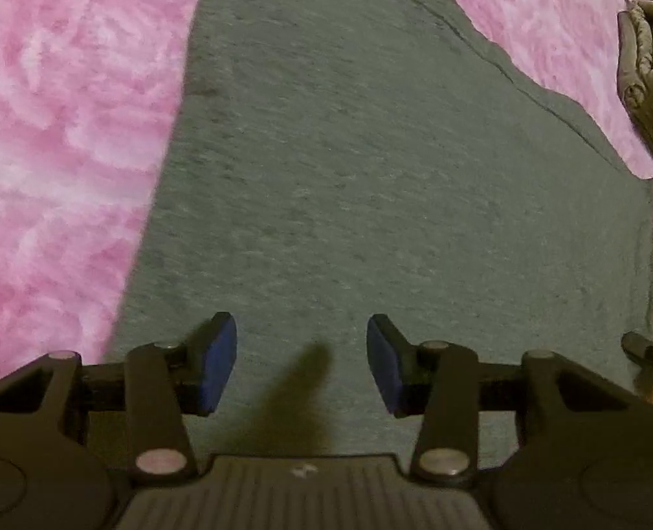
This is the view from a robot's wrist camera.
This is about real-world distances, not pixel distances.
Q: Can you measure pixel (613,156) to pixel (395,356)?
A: 0.396 metres
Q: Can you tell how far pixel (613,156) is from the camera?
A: 0.392 metres
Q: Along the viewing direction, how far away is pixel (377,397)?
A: 0.216 metres
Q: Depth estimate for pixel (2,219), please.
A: 0.141 metres
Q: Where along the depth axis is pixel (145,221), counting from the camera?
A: 0.170 metres
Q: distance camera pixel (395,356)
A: 0.114 metres
